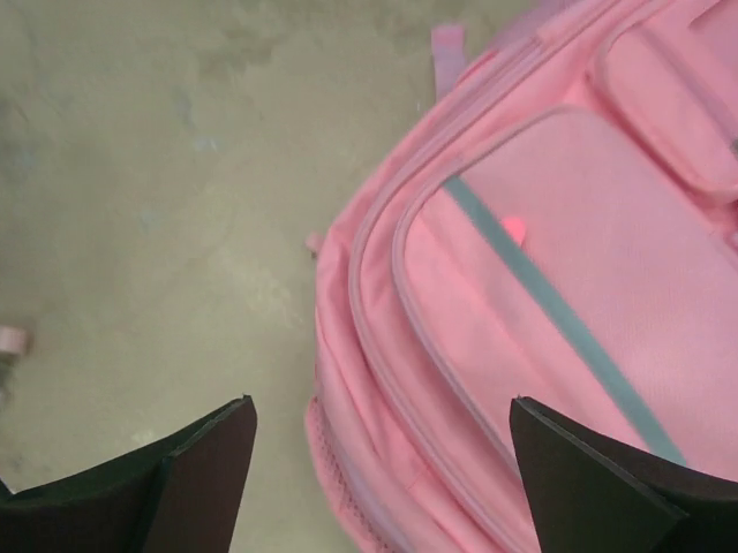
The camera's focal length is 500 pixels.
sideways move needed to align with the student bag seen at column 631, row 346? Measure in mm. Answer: 111 mm to the right.
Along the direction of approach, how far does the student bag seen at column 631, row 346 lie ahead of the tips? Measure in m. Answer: 0.060 m.
